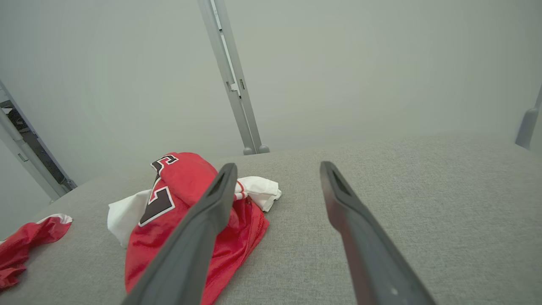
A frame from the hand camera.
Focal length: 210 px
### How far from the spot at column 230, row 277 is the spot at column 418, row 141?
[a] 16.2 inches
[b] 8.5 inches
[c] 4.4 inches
[a] 16.2 inches

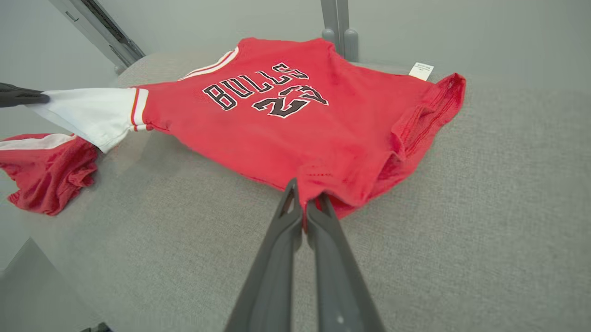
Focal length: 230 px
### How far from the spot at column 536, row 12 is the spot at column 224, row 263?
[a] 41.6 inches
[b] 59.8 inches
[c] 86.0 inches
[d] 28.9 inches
[d] 28.9 inches

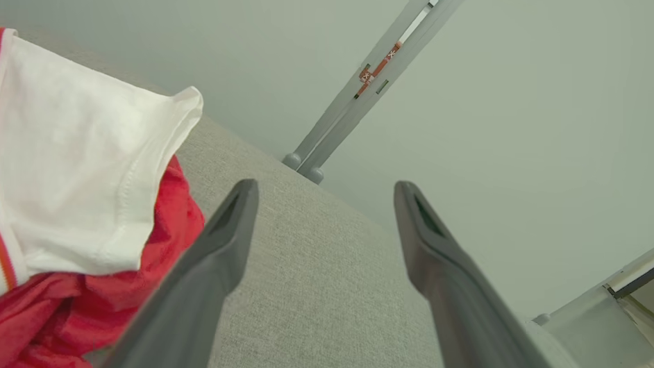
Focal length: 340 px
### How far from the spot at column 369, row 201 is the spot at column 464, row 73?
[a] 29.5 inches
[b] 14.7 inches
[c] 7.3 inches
[b] 14.7 inches

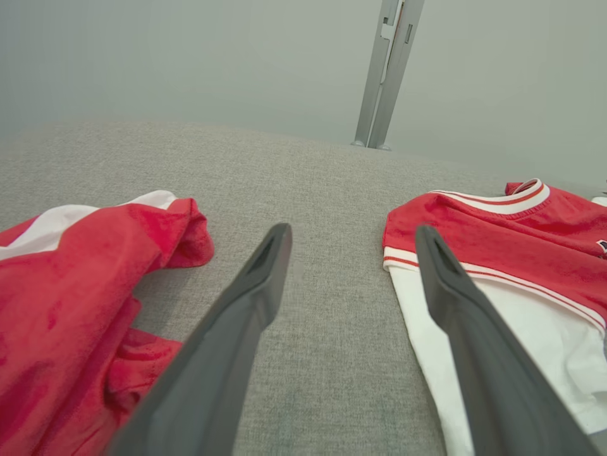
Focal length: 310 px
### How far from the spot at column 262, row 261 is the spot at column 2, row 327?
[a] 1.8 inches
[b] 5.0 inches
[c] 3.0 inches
[b] 5.0 inches

